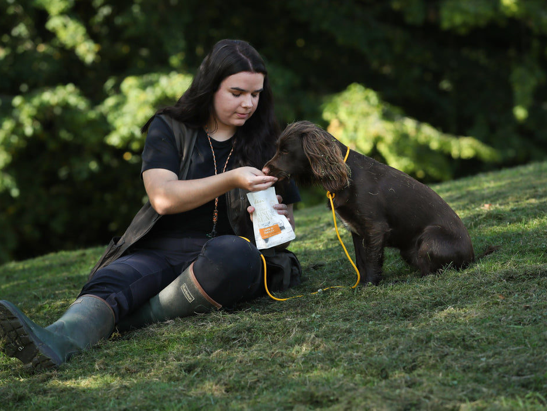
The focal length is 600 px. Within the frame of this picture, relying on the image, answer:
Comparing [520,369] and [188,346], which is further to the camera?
[188,346]

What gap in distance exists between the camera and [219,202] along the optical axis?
3.76 m

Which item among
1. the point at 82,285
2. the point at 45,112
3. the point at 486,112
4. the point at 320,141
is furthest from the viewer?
the point at 486,112

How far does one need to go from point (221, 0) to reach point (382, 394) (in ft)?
39.3

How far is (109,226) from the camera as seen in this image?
1327 centimetres

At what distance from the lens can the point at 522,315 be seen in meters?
2.80

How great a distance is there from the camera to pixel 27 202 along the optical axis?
11883 millimetres

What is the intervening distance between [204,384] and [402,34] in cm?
1119

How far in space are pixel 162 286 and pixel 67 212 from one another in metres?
9.51

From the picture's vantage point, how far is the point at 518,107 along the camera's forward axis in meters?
11.7

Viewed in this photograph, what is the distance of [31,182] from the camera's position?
1171 cm

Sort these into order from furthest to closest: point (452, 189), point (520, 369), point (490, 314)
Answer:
1. point (452, 189)
2. point (490, 314)
3. point (520, 369)

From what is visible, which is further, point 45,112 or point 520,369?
point 45,112

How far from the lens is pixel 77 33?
10282mm

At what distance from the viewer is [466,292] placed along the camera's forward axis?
3228 mm

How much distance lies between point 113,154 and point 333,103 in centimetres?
465

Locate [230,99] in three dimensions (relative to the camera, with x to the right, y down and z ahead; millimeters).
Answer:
(-265, -646, 3645)

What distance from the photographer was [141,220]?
11.9ft

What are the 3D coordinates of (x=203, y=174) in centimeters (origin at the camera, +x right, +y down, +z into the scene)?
(-44, -19, 373)

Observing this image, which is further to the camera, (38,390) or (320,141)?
(320,141)

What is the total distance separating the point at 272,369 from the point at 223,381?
0.74 ft

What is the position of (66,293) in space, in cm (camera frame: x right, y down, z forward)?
(-160, 68, 459)

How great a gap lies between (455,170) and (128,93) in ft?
23.4
